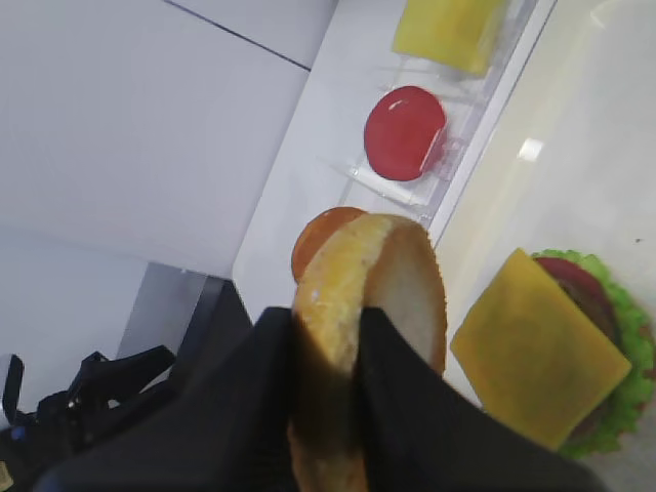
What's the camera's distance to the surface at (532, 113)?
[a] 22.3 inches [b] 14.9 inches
b
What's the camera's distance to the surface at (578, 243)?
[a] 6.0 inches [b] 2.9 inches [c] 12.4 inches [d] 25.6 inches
c
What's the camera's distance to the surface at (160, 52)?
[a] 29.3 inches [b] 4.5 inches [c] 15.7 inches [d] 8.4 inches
a
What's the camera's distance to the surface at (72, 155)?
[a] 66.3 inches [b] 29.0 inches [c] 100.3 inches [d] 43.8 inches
b
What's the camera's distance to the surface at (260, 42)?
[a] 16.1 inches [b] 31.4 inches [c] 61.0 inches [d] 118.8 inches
b
